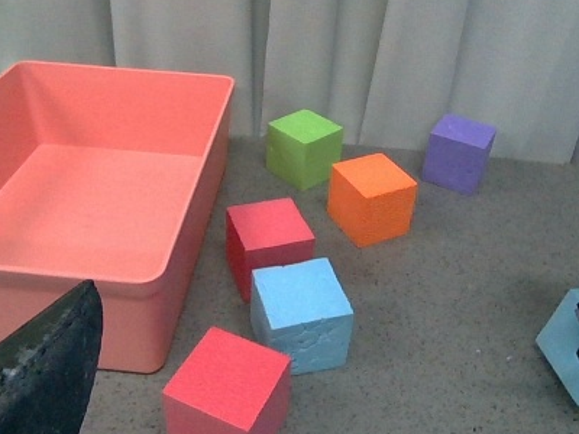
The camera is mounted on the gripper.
Before approaching the smooth blue block at column 562, row 334, the arm must first move 182 mm right and 215 mm down.
Measured sideways from the fingers, the position of the red block at column 226, row 398 is 45 mm left.
Along the gripper's pointing direction, the cracked blue block at column 301, row 308 lies ahead of the fingertips by 233 mm.
